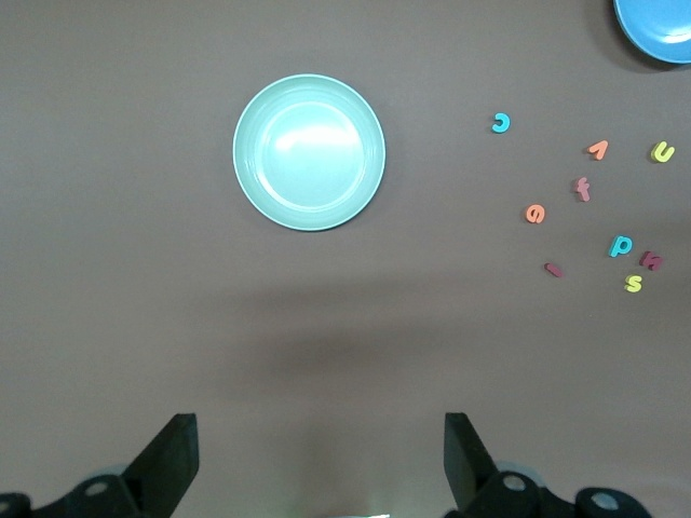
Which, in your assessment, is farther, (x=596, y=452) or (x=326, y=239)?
(x=596, y=452)

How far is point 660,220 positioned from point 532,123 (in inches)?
9.24

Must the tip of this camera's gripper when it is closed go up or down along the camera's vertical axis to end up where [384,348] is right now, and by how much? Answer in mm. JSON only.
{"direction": "down", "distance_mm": 62}

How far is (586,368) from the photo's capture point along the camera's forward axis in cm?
62.9

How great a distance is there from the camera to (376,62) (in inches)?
21.45

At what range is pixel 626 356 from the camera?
2.056 feet

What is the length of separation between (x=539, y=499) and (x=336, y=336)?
51.9 centimetres

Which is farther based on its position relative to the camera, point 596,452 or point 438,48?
point 596,452

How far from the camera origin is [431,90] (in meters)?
0.553

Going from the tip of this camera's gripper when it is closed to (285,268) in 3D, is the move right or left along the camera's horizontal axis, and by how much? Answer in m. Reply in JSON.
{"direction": "left", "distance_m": 0.079}

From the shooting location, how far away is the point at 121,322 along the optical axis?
23.69 inches

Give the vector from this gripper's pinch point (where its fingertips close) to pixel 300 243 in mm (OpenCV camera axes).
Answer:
(-57, -91, 422)

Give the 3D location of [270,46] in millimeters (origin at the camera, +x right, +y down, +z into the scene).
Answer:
(-102, -281, 539)

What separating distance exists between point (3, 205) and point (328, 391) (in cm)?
52.3

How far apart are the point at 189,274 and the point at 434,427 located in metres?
0.432

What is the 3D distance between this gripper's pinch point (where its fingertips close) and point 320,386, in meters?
0.479

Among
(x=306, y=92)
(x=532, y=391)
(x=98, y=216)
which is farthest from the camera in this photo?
(x=532, y=391)

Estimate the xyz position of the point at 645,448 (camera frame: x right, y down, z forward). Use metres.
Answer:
(0.468, 0.292, 0.655)

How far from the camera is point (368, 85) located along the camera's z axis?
55.0 centimetres

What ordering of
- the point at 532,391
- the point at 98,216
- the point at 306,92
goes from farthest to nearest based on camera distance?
the point at 532,391
the point at 98,216
the point at 306,92

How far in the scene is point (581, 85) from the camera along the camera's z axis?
55.6 cm

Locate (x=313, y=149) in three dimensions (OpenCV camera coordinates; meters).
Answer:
(-0.047, -0.152, 0.558)

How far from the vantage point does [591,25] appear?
1.783ft

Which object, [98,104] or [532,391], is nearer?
[98,104]

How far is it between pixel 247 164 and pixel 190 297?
0.207 meters

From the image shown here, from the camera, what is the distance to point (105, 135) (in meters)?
0.555

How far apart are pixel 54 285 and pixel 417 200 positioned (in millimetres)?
527
